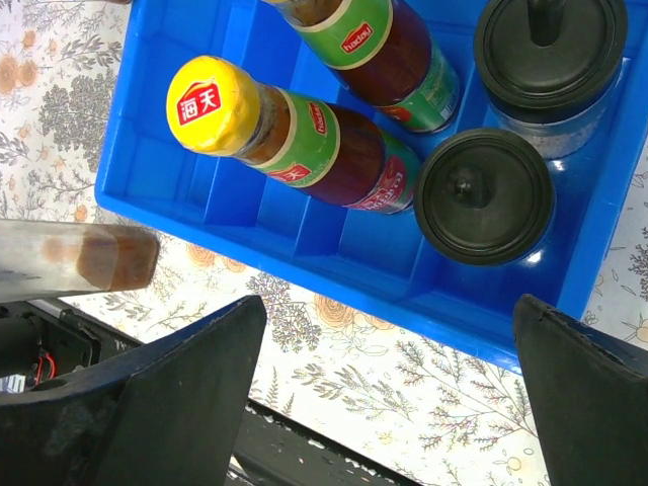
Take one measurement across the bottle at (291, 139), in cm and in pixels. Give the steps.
Physical size ≈ 3.7 cm
Opposite edges: (276, 180), (308, 97)
Size in pixels = √((308 − 276)² + (180 − 97)²) = 89 px
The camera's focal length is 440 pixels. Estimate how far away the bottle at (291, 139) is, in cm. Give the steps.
Distance from the camera = focal length × physical size ÷ size in pixels = 440 × 3.7 ÷ 89 = 18.3 cm
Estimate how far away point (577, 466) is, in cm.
9.7
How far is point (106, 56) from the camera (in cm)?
44.9
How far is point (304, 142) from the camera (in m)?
0.177
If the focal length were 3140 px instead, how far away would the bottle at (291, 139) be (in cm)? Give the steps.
Distance from the camera = focal length × physical size ÷ size in pixels = 3140 × 3.7 ÷ 89 = 130.5 cm
